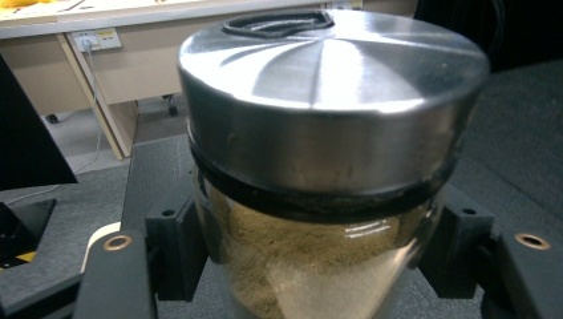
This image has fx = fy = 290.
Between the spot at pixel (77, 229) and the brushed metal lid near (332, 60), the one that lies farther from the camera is the spot at pixel (77, 229).
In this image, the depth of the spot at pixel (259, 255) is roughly 6.1 cm.
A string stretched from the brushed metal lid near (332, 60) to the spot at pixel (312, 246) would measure 3.5 cm.
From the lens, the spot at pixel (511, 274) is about 5.7 cm away.
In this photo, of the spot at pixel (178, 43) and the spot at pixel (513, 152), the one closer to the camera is the spot at pixel (513, 152).
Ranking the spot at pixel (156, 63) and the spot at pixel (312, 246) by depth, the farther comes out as the spot at pixel (156, 63).
